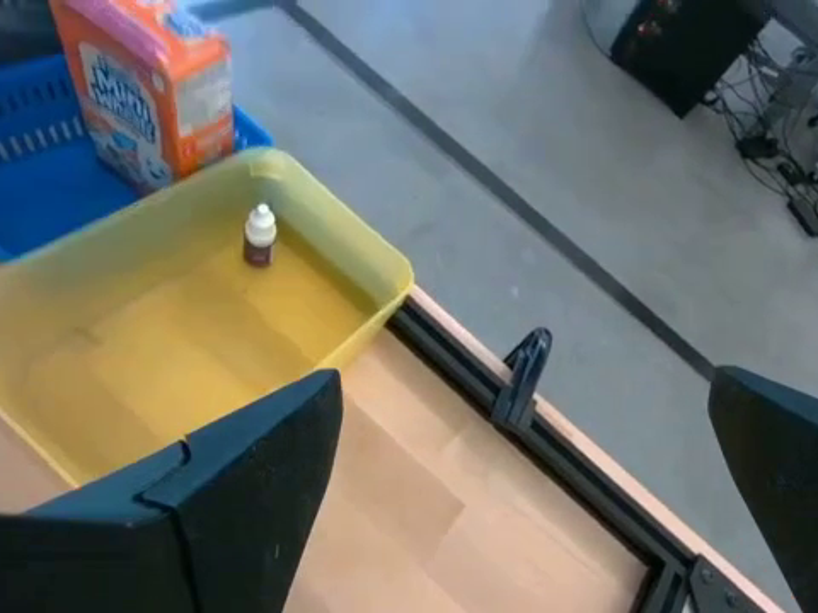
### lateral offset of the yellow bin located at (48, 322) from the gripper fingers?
That's 0.23 m left.

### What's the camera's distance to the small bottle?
The camera is 0.33 m from the small bottle.

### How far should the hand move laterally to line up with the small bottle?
Just about 0.15 m left.

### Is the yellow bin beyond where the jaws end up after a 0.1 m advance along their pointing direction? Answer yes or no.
yes

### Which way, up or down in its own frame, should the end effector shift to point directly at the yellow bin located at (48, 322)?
It's down in the gripper's frame.

